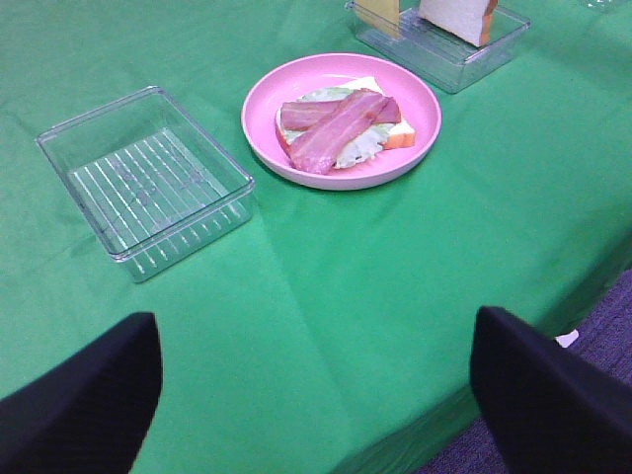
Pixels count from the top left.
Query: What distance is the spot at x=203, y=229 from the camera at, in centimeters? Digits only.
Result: 43.3
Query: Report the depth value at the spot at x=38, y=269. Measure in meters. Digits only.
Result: 0.432
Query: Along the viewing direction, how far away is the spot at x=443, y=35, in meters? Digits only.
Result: 0.668
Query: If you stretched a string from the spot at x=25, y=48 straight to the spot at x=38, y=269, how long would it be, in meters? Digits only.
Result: 0.392
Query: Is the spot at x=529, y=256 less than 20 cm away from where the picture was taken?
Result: No
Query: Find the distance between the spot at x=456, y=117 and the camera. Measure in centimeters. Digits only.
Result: 55.7
